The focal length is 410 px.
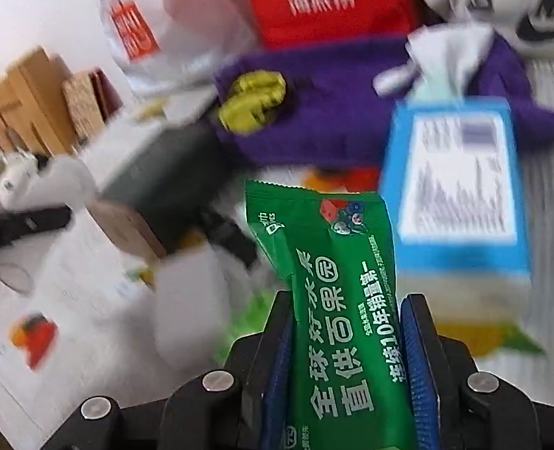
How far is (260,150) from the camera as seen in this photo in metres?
0.380

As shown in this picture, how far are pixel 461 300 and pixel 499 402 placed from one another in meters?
0.150

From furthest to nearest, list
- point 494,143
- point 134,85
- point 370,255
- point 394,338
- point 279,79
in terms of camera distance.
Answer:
1. point 134,85
2. point 279,79
3. point 494,143
4. point 370,255
5. point 394,338

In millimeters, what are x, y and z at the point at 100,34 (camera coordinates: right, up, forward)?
(-442, 440, 839)

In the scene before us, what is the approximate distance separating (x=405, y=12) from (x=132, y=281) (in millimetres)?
444

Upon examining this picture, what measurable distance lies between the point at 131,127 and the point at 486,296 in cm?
56.5

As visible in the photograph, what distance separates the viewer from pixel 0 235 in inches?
7.69

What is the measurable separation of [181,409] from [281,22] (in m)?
0.570

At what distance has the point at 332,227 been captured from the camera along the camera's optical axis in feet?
0.459

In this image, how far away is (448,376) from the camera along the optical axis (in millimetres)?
77

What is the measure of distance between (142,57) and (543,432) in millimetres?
652

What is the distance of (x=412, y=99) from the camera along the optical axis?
0.384 m

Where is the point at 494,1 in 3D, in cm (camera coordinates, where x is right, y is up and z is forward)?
(24.2, 26.1, 37.1)

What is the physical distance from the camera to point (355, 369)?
10.3cm

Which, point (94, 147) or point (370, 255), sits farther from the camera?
point (94, 147)

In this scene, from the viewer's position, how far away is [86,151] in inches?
23.90

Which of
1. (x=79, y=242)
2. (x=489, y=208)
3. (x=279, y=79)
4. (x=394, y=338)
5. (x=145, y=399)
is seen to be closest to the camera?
(x=394, y=338)

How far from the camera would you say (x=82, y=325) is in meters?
0.334

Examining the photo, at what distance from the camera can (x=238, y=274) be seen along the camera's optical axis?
31.6 cm

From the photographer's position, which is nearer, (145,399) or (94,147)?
(145,399)

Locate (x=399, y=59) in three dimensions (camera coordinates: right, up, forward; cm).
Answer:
(14.6, 20.4, 45.7)

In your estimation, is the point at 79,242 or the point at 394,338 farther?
the point at 79,242

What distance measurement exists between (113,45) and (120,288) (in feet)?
1.529
